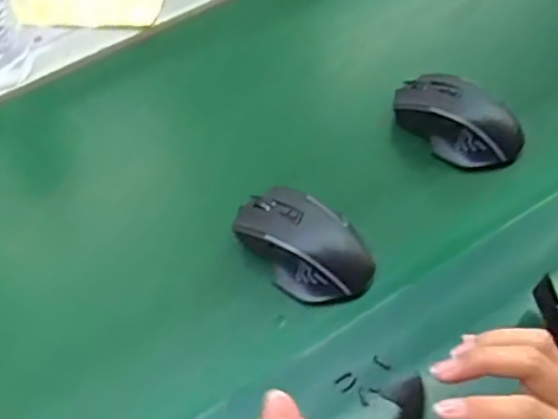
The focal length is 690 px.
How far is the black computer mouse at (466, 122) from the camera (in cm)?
60.6
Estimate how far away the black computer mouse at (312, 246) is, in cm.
54.1
